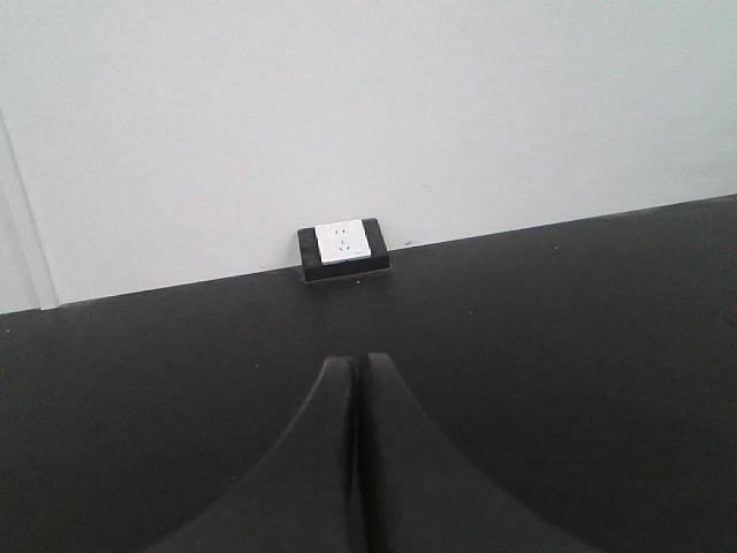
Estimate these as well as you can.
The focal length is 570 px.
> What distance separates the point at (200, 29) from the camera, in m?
0.886 metres
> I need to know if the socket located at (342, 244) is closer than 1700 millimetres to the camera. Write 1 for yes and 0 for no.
1
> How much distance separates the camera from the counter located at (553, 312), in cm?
74.0 centimetres
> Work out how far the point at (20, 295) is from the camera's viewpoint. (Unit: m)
0.959 metres
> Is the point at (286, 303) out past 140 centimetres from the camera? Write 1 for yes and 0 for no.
0
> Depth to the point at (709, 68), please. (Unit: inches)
41.8 inches
